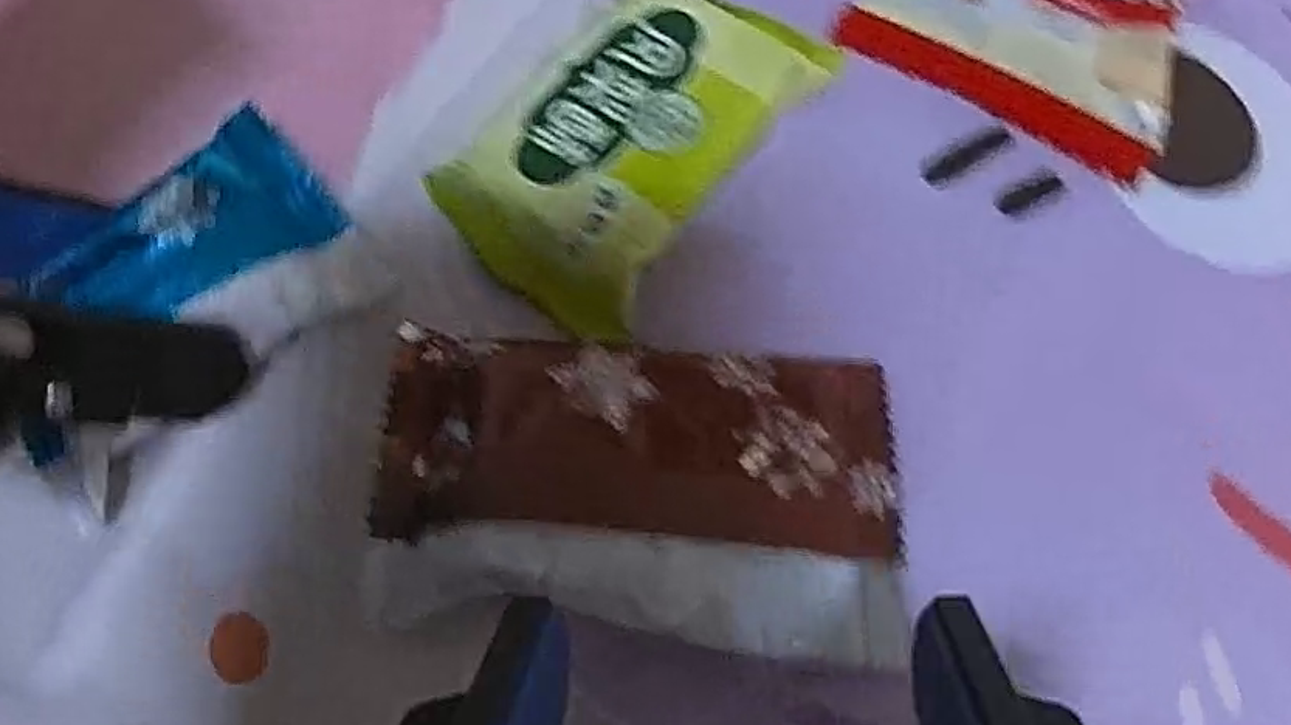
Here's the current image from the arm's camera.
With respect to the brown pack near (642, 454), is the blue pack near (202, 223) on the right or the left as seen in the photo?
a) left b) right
a)
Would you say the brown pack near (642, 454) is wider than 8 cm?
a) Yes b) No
b)
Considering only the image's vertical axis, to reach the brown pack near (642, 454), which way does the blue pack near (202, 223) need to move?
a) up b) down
b)
